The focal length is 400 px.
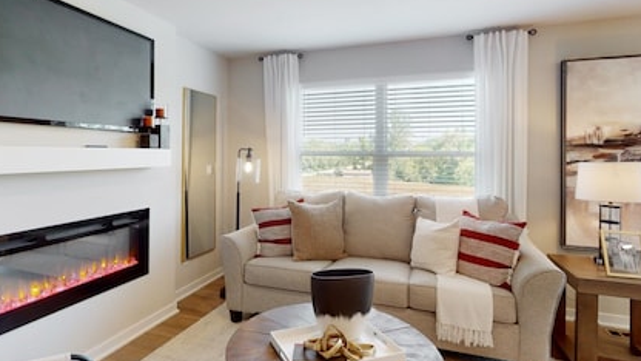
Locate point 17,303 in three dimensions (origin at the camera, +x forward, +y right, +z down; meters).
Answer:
(2.02, -1.61, 0.65)

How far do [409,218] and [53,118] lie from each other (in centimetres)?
256

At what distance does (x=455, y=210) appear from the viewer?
3.19 m

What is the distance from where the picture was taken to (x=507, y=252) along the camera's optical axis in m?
2.65

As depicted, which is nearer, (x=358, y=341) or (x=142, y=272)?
(x=358, y=341)

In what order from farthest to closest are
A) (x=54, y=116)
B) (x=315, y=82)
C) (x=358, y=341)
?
(x=315, y=82) → (x=54, y=116) → (x=358, y=341)

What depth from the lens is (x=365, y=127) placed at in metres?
3.95

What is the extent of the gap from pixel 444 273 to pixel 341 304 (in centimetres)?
137

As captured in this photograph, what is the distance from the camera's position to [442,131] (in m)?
3.74

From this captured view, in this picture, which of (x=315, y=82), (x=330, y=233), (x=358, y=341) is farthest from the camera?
(x=315, y=82)

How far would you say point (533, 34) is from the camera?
3375 mm

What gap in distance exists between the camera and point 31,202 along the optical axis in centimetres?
202

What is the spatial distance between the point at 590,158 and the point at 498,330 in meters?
1.67

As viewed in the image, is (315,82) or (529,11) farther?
(315,82)

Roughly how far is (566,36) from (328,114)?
2075 millimetres

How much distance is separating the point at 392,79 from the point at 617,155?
1.83 metres

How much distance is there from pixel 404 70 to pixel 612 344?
8.43 feet

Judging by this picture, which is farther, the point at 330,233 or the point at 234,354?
the point at 330,233

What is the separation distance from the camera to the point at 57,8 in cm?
208

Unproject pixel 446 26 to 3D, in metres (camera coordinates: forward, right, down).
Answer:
(3.34, 1.03, -1.28)

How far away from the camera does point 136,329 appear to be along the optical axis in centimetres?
282

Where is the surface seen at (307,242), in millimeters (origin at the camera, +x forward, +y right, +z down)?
(3085, -115, 468)

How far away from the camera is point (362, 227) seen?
330cm
